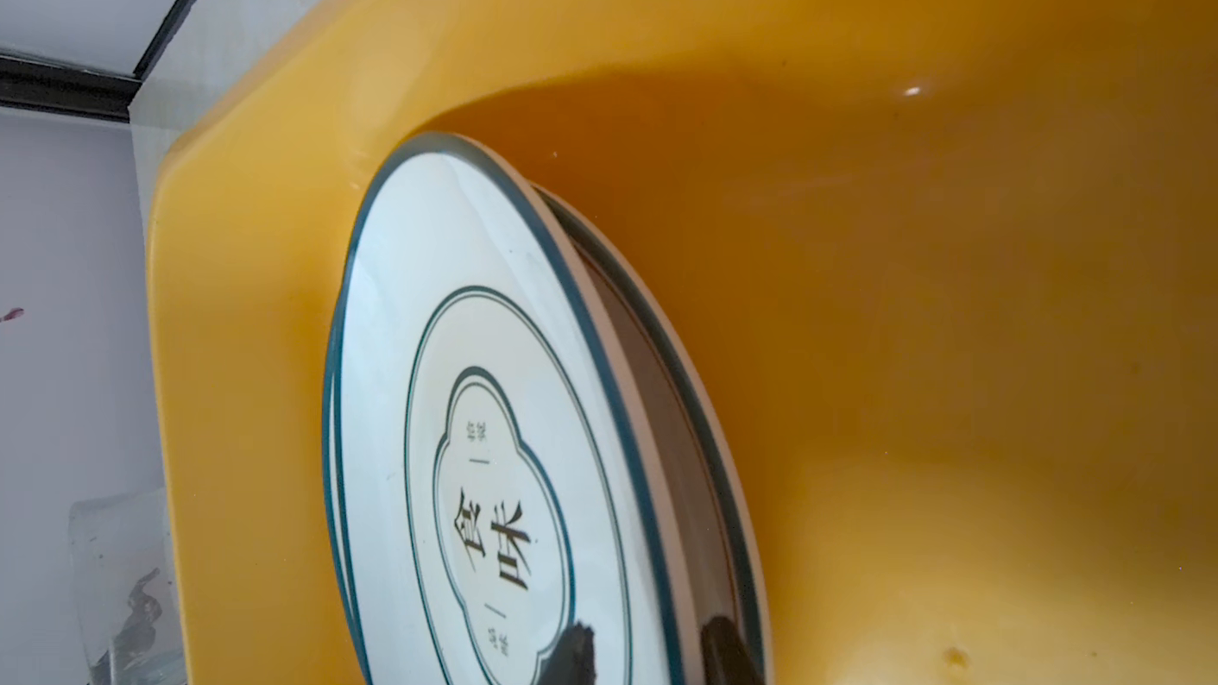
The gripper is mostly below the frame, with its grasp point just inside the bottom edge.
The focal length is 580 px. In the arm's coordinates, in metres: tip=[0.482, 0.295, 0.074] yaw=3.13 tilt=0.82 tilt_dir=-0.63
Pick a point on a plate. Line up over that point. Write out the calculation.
Plate: pixel (483, 455)
Where the gripper would land: (640, 652)
Offset right in the picture ≈ -0.070 m
Offset up in the picture ≈ 0.015 m
Picture right, in the arm's axes = (cos(yaw), sin(yaw)) = (cos(3.13), sin(3.13)) = (-1.000, 0.012)
Picture up, in the arm's axes = (-sin(yaw), cos(yaw)) = (-0.012, -1.000)
Move = offset right × picture right + offset up × picture up = -0.070 × (-1.000, 0.012) + 0.015 × (-0.012, -1.000) = (0.070, -0.016) m
Goal = tip + move = (0.482, 0.295) + (0.070, -0.016) = (0.552, 0.279) m
Distance to move = √(0.070² + (-0.016)²) = 0.072 m
Lined up to begin with (within 0.02 m)? 0.072 ≥ 0.02, so no
